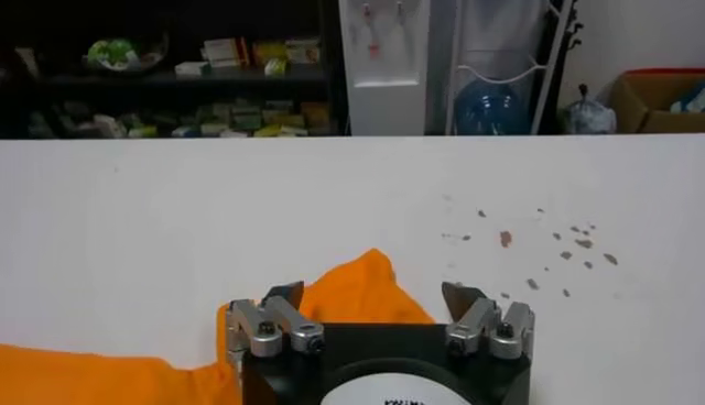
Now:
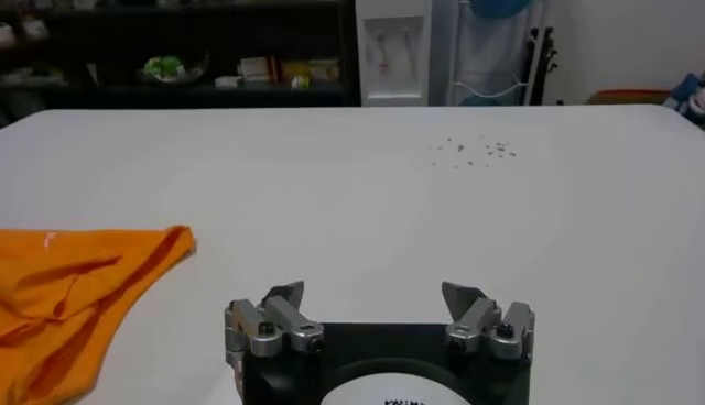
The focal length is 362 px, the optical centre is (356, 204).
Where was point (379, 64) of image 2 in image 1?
[368, 46]
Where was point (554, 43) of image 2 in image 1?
[577, 14]
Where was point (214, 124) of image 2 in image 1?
[90, 175]
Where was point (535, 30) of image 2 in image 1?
[558, 1]
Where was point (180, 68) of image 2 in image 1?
[130, 54]
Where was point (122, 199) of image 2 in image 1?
out of view
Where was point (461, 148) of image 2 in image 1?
[508, 242]
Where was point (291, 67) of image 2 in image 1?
[264, 50]
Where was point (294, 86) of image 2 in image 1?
[268, 73]
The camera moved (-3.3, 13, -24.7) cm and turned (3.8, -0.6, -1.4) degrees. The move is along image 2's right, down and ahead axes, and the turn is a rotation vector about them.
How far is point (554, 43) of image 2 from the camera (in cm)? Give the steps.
Same point in image 1: (577, 14)
Lens distortion: small
With the camera's turn undone = (577, 14) rotated by (-3.8, 0.6, 1.4) degrees = (579, 48)
Shift in x = 579 - 554 = 25 px
Pixels from centre = 579 - 356 = 223 px
Depth = (focal length × move right - pixels from centre × move ahead) / shift = (362 × (-3.3) - 223 × (-24.7)) / 25 = (-1194.6 - (-5508.1)) / 25 = 4313.5 / 25 = 172.5 cm
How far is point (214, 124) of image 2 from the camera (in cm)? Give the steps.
Same point in image 1: (90, 175)
Lens distortion: small
With the camera's turn undone = (90, 175) rotated by (-3.8, 0.6, 1.4) degrees = (97, 193)
Shift in x = 97 - 214 = -117 px
Pixels from centre = 97 - 356 = -259 px
Depth = (focal length × move right - pixels from centre × move ahead) / shift = (362 × (-3.3) - (-259) × (-24.7)) / (-117) = (-1194.6 - 6397.3) / (-117) = -7591.9 / (-117) = 64.9 cm
